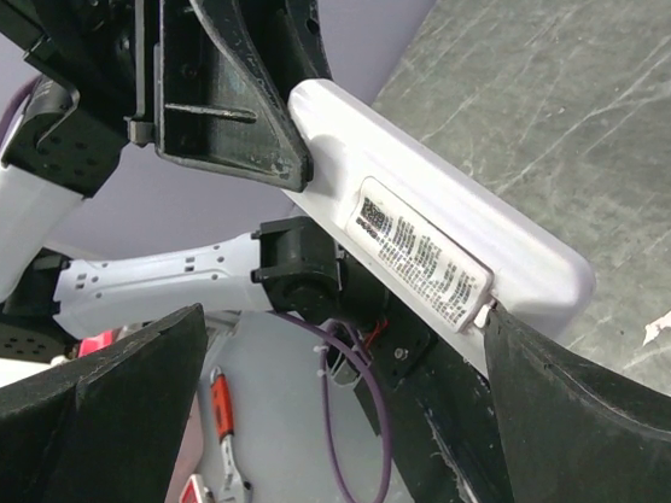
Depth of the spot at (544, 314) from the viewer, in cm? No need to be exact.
14 centimeters
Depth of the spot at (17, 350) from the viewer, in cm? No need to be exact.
49 centimeters
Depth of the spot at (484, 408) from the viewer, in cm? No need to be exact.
42 centimeters
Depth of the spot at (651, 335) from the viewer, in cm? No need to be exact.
33 centimeters
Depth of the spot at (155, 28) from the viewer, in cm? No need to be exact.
23 centimeters
